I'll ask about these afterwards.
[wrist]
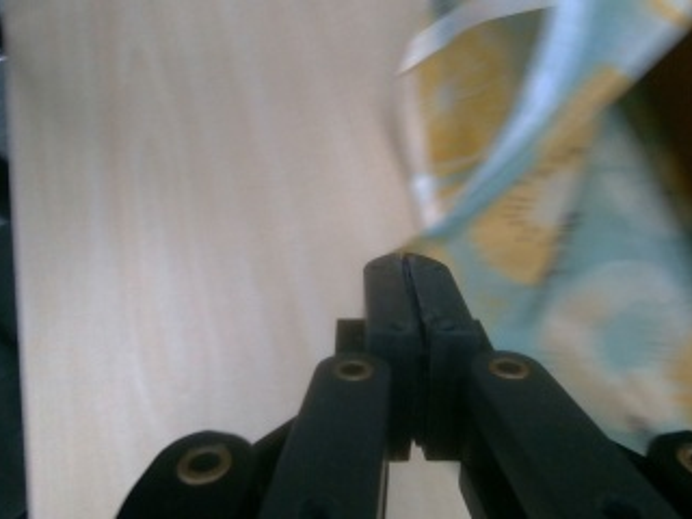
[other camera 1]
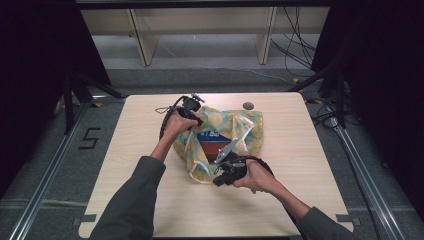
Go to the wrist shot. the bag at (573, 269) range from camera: 14 cm.
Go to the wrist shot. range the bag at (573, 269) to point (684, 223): 4 cm.
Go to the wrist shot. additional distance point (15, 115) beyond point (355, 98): 4 cm.
